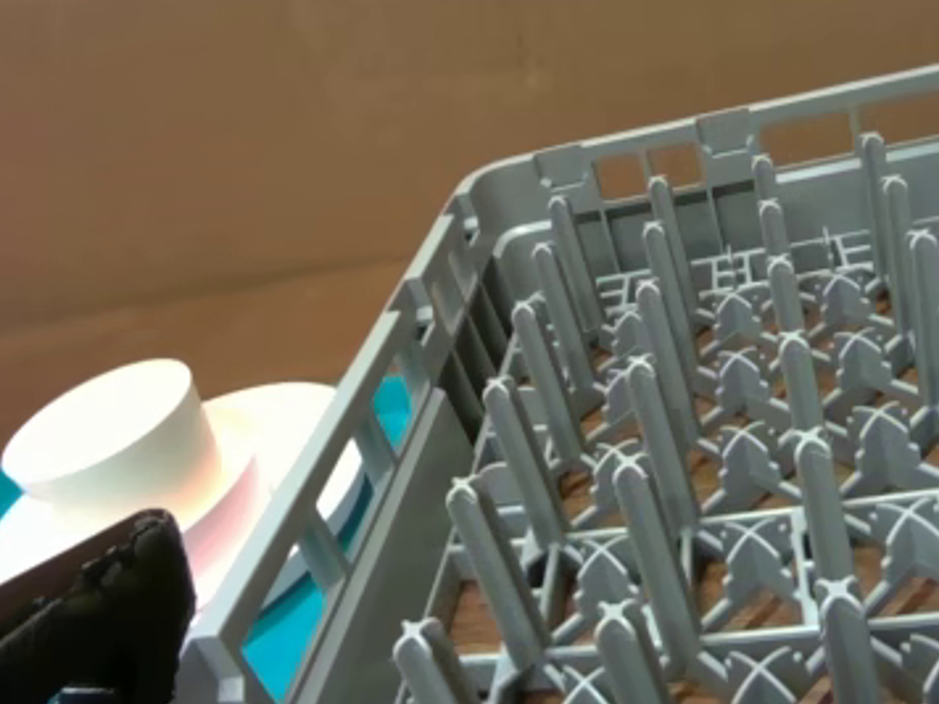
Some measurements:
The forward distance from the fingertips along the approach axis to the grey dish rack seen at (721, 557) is 165 millimetres.
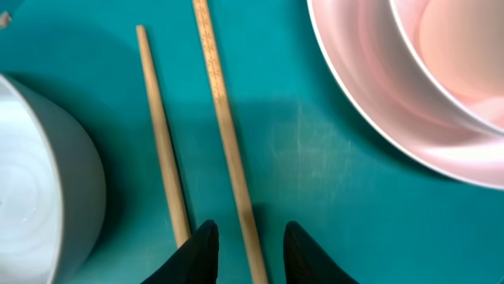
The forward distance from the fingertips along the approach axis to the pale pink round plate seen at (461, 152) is 34 millimetres.
